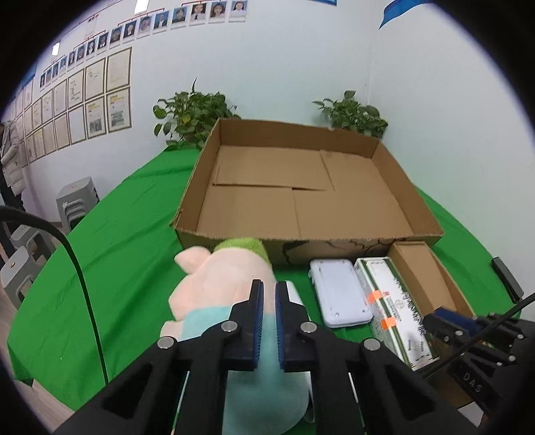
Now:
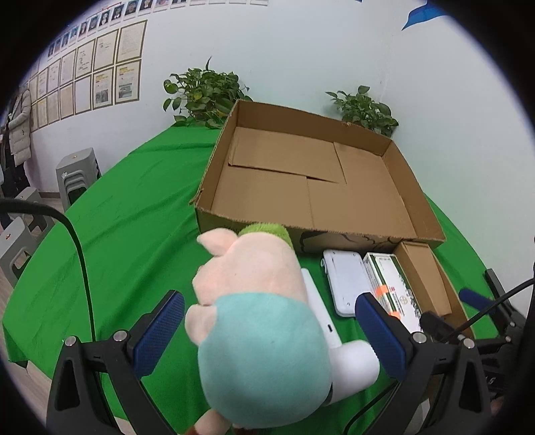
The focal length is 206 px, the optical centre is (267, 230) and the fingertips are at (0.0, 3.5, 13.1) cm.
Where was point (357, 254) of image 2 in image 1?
[347, 261]
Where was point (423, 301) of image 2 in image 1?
[422, 303]
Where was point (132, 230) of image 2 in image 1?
[125, 253]
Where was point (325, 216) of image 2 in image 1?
[313, 225]
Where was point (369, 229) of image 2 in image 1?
[357, 233]
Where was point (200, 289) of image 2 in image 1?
[174, 306]
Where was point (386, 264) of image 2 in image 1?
[379, 268]
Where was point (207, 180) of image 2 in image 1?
[186, 201]
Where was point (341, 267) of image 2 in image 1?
[329, 276]
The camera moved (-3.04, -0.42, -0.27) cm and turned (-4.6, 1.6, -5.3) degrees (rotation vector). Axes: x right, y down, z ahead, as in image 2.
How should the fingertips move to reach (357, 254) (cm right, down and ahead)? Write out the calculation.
Match in image 1: (347, 261)
Lens distortion: too large to triangulate
Depth ≈ 27.3 cm
Right of the camera ≈ 13.0 cm
Down from the camera ≈ 3.4 cm
Offset = (right, down, depth) - fingertips = (13.0, 3.4, 27.3) - (0.0, 3.5, 13.1) = (13.0, -0.1, 14.2) cm
If I closed now, would that point be between the fingertips? no
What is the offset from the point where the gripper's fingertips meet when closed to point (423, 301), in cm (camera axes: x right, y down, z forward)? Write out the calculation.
Match in image 1: (422, 303)
Lens distortion: too large to triangulate
Depth ≈ 20.1 cm
Right of the camera ≈ 20.6 cm
Down from the camera ≈ 9.3 cm
Offset = (right, down, depth) - fingertips = (20.6, 9.3, 20.1) - (0.0, 3.5, 13.1) = (20.6, 5.8, 7.0) cm
If I closed now, would that point be between the fingertips? no
